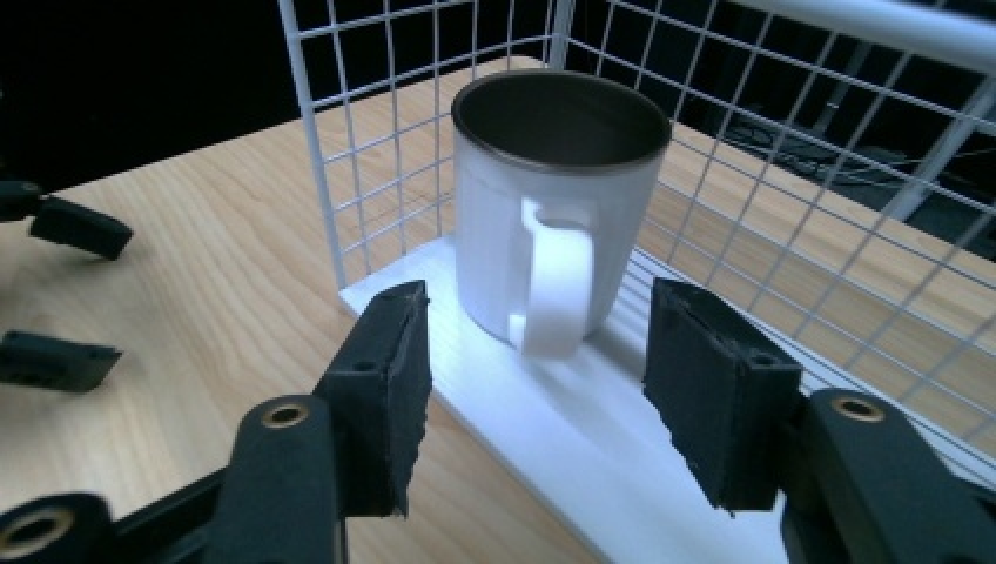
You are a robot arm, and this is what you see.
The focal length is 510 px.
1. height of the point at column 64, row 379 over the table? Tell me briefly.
Its height is 19 mm.
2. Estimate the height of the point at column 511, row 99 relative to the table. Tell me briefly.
Its height is 95 mm.
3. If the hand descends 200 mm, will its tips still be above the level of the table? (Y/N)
N
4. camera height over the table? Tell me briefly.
It's 199 mm up.
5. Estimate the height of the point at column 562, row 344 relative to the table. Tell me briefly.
It's 64 mm up.
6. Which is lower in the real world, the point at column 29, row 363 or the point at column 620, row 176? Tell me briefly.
It's the point at column 29, row 363.
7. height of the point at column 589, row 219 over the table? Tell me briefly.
It's 86 mm up.
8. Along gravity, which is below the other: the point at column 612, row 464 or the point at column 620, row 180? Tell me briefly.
It's the point at column 612, row 464.
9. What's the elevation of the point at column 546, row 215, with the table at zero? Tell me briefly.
Its height is 90 mm.
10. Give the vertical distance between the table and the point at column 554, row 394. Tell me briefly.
Its height is 0 mm.
